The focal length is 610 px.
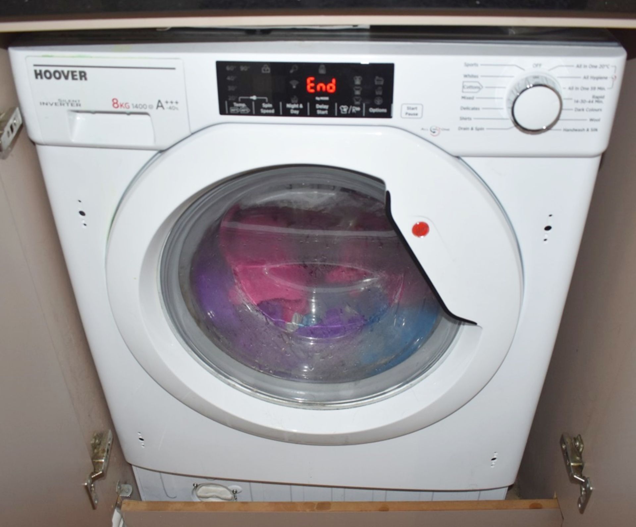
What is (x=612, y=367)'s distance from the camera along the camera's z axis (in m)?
0.83

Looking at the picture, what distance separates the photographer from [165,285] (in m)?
0.84

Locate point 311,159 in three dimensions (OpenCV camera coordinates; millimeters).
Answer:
(-7, -115, 668)

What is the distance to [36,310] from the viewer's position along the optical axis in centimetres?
79

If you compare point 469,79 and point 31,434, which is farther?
point 31,434

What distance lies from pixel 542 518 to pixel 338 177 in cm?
70

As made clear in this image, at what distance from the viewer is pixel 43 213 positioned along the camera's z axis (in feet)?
2.65

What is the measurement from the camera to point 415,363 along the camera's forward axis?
2.92 feet

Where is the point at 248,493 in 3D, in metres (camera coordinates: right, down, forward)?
(-0.12, 0.41, 1.09)

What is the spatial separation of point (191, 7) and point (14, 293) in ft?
1.32

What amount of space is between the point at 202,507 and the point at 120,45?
29.5 inches

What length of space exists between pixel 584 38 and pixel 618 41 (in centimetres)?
4

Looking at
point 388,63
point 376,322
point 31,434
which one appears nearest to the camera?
point 388,63

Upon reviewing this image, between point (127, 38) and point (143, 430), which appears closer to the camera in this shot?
point (127, 38)

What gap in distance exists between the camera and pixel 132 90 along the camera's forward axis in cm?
67

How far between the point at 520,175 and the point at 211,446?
2.09ft

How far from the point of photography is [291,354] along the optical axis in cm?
95

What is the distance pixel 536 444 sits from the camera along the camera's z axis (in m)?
1.18

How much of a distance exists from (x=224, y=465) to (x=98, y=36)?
680 millimetres

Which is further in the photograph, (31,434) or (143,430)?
(143,430)

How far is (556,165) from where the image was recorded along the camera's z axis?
0.68 metres

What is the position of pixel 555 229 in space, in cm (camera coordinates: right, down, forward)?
(29, -4, 73)

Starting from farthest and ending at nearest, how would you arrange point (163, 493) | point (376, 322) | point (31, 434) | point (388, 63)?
point (163, 493) → point (376, 322) → point (31, 434) → point (388, 63)
